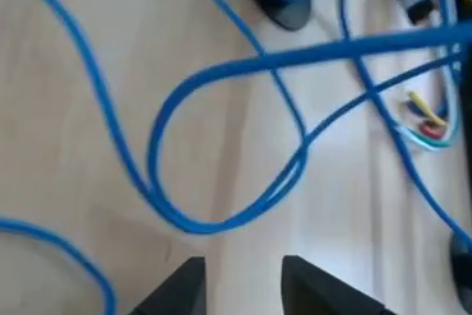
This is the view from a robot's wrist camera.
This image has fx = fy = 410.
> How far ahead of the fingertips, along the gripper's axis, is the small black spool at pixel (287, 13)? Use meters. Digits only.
0.130
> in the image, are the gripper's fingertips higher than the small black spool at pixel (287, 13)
no
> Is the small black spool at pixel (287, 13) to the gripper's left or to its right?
right
